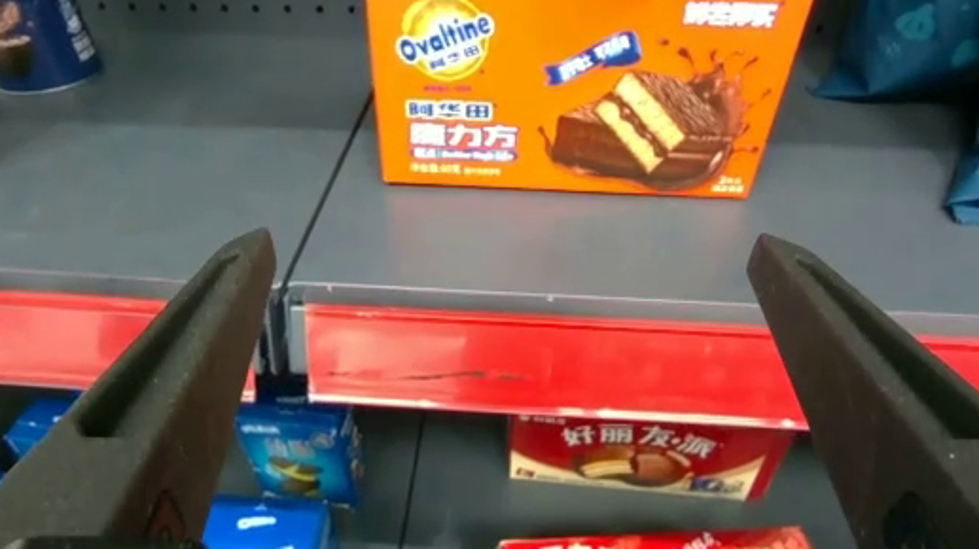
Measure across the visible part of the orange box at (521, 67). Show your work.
Physical size: about 18.5 cm
Edge pixels: (371, 64), (786, 73)
Size in pixels = sqrt((786 - 371)^2 + (73 - 64)^2) = 415 px
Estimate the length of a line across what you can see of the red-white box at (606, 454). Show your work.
Physical size: about 26.2 cm
Edge pixels: (511, 448), (777, 465)
Size in pixels = sqrt((777 - 511)^2 + (465 - 448)^2) = 267 px
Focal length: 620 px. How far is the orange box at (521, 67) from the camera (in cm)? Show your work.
Distance = focal length * physical size / size in pixels = 620 * 18.5 / 415 = 27.6 cm
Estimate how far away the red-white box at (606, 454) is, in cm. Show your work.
Distance = focal length * physical size / size in pixels = 620 * 26.2 / 267 = 60.8 cm
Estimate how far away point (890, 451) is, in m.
0.081
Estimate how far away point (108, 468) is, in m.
0.069
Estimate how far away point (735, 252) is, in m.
0.276
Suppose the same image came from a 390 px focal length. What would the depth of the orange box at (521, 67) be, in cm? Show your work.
Distance = focal length * physical size / size in pixels = 390 * 18.5 / 415 = 17.4 cm
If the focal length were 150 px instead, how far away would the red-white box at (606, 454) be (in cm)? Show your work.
Distance = focal length * physical size / size in pixels = 150 * 26.2 / 267 = 14.7 cm
